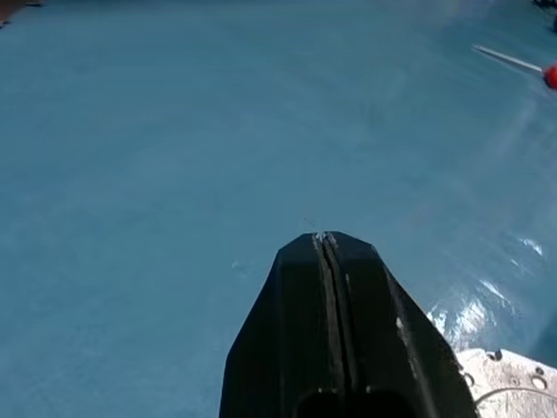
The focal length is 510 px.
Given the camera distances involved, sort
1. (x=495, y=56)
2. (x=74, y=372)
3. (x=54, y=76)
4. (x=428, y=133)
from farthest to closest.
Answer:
(x=495, y=56), (x=428, y=133), (x=54, y=76), (x=74, y=372)

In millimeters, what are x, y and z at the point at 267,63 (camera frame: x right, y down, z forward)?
(-9, -128, 443)

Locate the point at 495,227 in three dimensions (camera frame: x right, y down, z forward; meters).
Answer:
(0.151, 0.013, 0.356)

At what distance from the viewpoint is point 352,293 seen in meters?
0.075

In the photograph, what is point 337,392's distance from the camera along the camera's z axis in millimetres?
64

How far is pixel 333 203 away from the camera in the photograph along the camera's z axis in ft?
1.077

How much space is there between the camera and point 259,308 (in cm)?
7.7

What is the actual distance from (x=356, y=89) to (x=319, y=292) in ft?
1.311

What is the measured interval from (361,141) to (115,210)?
0.659 feet

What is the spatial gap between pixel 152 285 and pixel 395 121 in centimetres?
26.6

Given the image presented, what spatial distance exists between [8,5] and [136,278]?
28.3 cm

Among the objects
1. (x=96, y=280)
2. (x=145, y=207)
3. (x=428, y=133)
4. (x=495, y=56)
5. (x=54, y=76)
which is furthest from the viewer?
(x=495, y=56)

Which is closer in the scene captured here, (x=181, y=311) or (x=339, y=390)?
(x=339, y=390)

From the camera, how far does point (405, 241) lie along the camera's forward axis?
320 mm

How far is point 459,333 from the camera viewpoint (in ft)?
0.904

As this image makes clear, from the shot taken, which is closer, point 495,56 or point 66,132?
point 66,132

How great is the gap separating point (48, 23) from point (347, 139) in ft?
0.828

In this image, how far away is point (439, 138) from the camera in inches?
16.82

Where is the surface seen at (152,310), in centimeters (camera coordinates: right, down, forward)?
(-5.7, 4.6, 23.5)

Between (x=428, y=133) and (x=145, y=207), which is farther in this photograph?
(x=428, y=133)

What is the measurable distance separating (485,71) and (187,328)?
47.8 centimetres

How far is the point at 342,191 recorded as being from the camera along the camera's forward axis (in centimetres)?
34.0

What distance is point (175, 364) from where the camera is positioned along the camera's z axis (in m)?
0.220
